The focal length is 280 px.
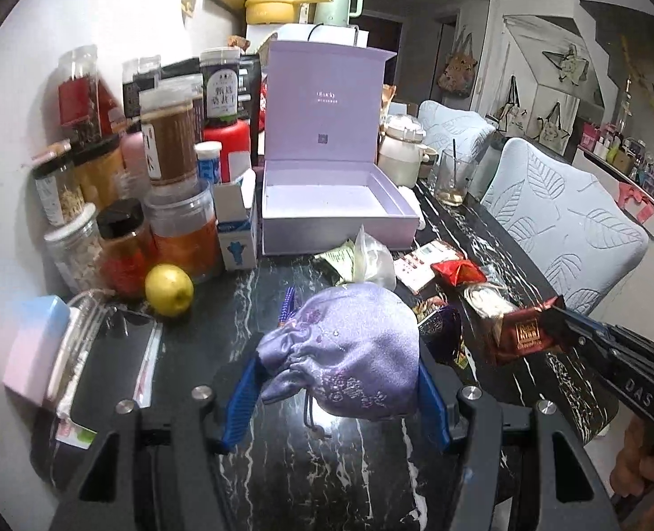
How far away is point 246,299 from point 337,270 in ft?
0.367

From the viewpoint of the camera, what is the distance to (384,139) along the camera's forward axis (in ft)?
1.706

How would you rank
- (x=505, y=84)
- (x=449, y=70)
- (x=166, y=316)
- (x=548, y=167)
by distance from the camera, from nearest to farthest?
(x=166, y=316) → (x=548, y=167) → (x=505, y=84) → (x=449, y=70)

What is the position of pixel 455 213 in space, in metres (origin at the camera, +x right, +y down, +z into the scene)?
(0.275, -0.113, 0.534)

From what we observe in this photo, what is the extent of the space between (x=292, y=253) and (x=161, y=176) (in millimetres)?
199

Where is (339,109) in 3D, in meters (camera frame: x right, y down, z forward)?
(0.023, -0.297, 0.463)

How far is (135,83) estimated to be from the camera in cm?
23.1

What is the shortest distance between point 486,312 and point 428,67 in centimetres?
350.5

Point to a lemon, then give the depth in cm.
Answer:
(169,291), 24.4 cm

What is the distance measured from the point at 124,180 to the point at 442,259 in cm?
45.8

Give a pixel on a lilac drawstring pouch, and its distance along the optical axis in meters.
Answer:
(348, 350), 0.091 meters

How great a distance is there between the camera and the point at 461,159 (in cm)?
49.1

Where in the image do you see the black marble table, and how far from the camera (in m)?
[317,479], 0.165 m

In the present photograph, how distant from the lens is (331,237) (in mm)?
369

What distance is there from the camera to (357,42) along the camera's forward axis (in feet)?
2.845

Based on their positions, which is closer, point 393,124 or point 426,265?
point 426,265

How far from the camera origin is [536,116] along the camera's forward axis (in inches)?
64.14

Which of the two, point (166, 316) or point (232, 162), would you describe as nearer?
point (166, 316)

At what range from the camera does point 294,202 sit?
0.479m

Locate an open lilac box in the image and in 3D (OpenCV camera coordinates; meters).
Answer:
(335,206), at (0.015, -0.104, 0.481)

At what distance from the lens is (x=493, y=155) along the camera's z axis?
1847mm
